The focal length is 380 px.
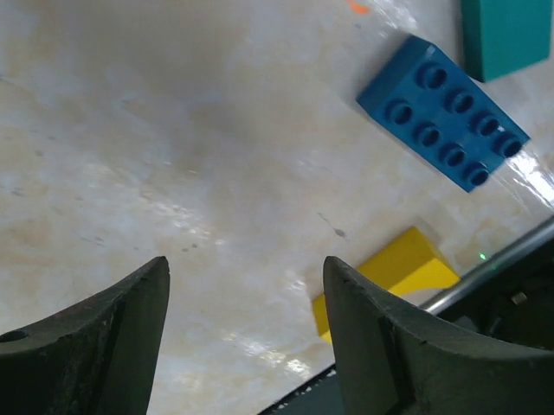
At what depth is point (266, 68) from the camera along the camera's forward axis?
147 mm

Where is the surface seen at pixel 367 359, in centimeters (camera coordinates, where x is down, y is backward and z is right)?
(3.7, -9.3, 2.2)

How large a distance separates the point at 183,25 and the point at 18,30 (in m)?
0.06

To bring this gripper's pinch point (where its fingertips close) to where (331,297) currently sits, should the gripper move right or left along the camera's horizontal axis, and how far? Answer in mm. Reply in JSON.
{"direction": "right", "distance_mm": 32}

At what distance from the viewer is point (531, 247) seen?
0.22 metres

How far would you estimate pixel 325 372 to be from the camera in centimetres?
27.0

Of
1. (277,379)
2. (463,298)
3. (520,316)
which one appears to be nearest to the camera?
(520,316)

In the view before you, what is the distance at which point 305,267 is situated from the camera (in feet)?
0.69

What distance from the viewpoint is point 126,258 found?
19.1 centimetres

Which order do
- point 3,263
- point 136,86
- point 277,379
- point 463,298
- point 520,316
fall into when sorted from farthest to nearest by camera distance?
point 277,379 → point 463,298 → point 520,316 → point 3,263 → point 136,86

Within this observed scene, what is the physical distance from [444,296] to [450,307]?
0.44 inches

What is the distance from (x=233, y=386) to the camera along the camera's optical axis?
0.27m

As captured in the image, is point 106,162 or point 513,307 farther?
point 513,307

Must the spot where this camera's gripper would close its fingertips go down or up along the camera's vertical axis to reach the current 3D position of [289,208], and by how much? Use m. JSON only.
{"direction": "up", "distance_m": 0.021}

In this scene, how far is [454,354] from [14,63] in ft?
0.54

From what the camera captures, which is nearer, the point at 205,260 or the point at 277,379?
the point at 205,260

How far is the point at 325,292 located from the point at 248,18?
0.11 metres

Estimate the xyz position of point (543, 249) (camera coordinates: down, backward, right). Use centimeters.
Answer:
(2.4, -22.0, 15.2)

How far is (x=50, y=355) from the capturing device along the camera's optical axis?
58 millimetres

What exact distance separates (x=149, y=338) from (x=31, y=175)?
9.9 centimetres

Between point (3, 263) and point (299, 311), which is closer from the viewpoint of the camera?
point (3, 263)

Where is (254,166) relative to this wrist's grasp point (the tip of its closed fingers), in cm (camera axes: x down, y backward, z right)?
(-4.0, -2.2, 0.2)

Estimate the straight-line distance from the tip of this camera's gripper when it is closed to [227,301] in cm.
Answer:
7.8

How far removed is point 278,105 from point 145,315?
0.10 metres

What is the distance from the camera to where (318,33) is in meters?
0.14

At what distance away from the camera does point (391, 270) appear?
196 millimetres

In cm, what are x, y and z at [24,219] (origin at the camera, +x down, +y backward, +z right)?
(0.6, -17.0, -12.0)
